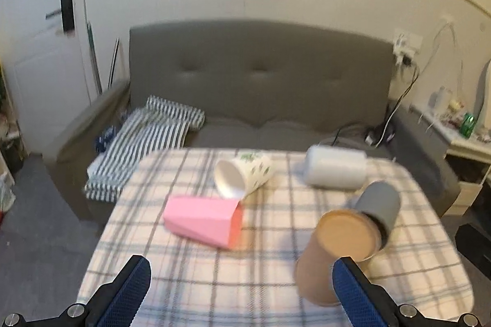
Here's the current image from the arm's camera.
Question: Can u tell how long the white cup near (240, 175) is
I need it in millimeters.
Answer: 100 mm

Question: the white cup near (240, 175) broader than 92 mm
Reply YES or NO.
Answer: NO

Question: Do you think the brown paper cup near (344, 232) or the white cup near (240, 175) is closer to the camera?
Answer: The brown paper cup

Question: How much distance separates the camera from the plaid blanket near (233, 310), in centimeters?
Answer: 26.5 cm

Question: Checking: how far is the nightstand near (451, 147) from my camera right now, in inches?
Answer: 30.9 in

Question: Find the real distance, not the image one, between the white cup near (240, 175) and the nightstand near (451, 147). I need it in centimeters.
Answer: 100.5 cm

